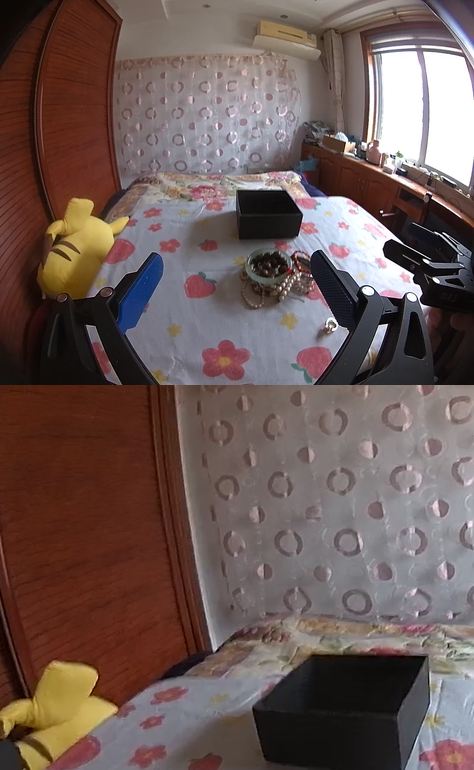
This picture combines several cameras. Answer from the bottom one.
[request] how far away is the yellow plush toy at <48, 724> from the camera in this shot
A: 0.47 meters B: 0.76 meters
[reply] B
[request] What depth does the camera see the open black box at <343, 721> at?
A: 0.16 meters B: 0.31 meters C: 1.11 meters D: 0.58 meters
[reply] B
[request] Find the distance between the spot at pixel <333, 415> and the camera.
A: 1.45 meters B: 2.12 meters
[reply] B
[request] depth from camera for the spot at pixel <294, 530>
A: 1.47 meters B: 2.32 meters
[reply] B
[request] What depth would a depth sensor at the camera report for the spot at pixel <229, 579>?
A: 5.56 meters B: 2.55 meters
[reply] B
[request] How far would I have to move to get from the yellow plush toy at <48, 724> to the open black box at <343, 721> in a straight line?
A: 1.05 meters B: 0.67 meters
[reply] B
